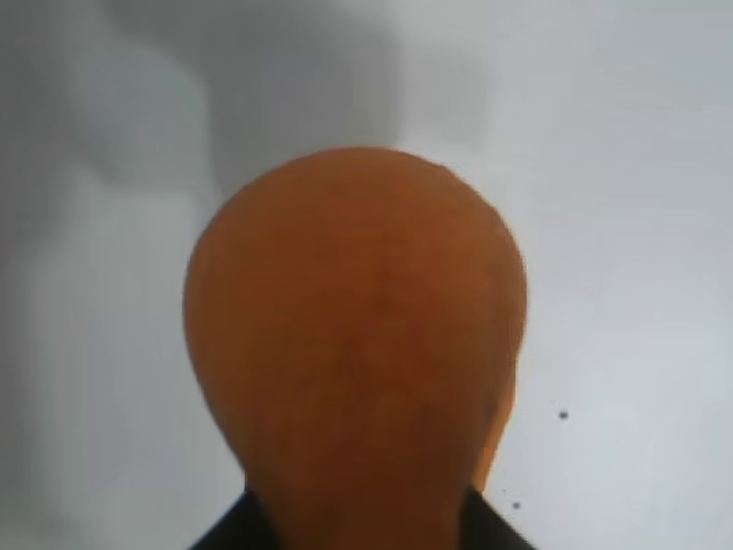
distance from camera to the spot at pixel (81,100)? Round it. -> The depth is 8 in.
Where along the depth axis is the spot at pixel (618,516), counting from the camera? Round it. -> The depth is 9 in.
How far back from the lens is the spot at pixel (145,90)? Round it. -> 8 in or so.
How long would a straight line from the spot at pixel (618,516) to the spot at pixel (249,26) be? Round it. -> About 7 in, straight-line.
